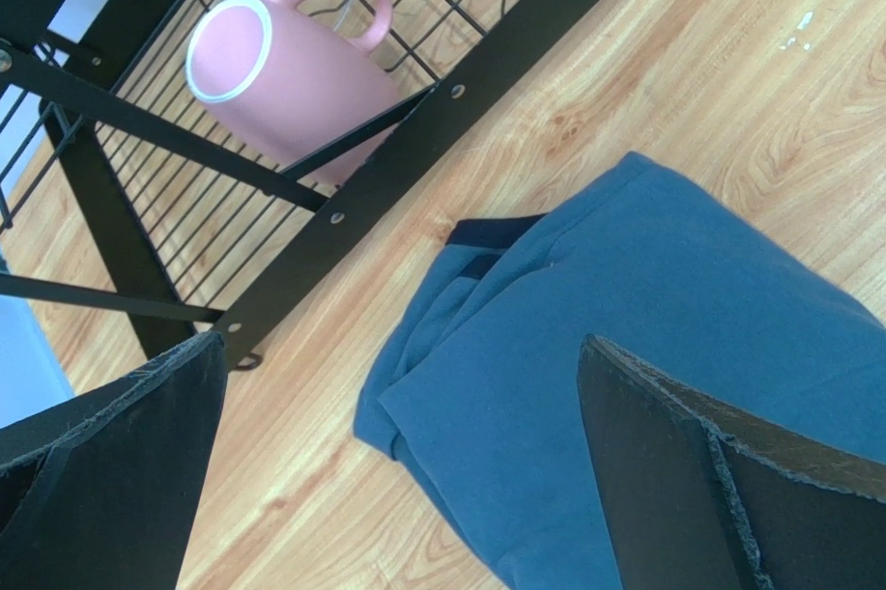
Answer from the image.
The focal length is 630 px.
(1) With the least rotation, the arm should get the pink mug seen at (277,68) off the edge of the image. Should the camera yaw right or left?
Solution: right
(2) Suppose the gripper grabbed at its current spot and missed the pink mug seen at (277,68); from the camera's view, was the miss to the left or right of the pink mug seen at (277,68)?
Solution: right
